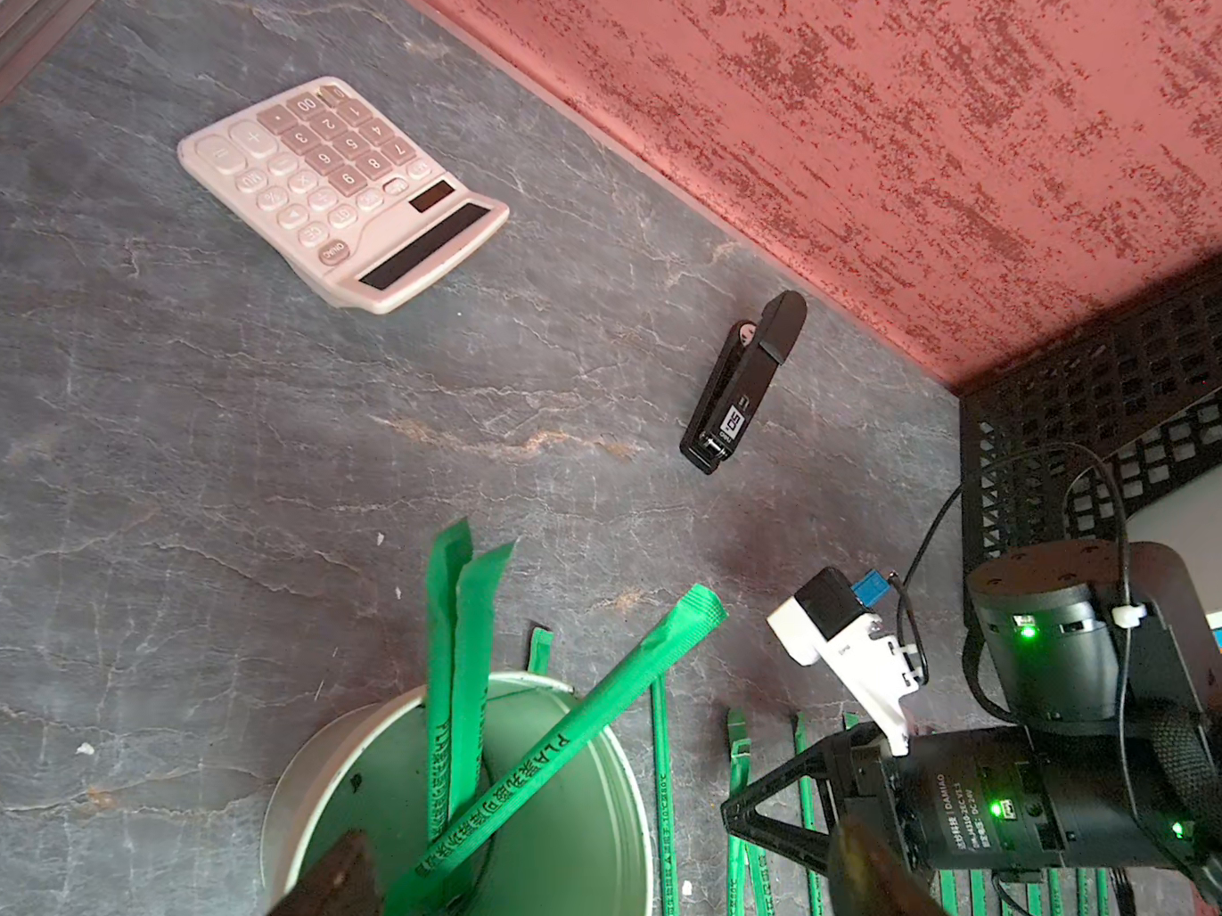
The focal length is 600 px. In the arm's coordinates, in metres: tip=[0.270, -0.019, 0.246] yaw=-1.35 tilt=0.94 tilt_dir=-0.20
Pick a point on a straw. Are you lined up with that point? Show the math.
Straw: pixel (694, 616)
Going straight down, the gripper lands at: (363, 792)
Gap right in the picture ~ 0.044 m
Gap up in the picture ~ 0.045 m
Picture right, in the arm's axes = (cos(yaw), sin(yaw)) = (cos(-1.35), sin(-1.35)) = (0.219, -0.976)
Picture up, in the arm's axes = (-sin(yaw), cos(yaw)) = (0.976, 0.219)
Move = gap right * picture right + gap up * picture up = 0.044 * (0.219, -0.976) + 0.045 * (0.976, 0.219) = (0.054, -0.033) m
Target = tip + move = (0.270, -0.019) + (0.054, -0.033) = (0.324, -0.052) m
Length of the move = sqrt(0.054**2 + (-0.033)**2) = 0.063 m
Lined up (within 0.02 m)? 0.063 >= 0.02, so no
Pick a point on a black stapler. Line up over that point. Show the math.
Black stapler: pixel (760, 345)
Going straight down, the gripper lands at: (363, 792)
Gap right in the picture ~ 0.237 m
Gap up in the picture ~ 0.284 m
Picture right, in the arm's axes = (cos(yaw), sin(yaw)) = (cos(-1.35), sin(-1.35)) = (0.219, -0.976)
Picture up, in the arm's axes = (-sin(yaw), cos(yaw)) = (0.976, 0.219)
Move = gap right * picture right + gap up * picture up = 0.237 * (0.219, -0.976) + 0.284 * (0.976, 0.219) = (0.329, -0.169) m
Target = tip + move = (0.270, -0.019) + (0.329, -0.169) = (0.599, -0.188) m
Length of the move = sqrt(0.329**2 + (-0.169)**2) = 0.370 m
Lined up already (within 0.02 m)? 0.370 >= 0.02, so no
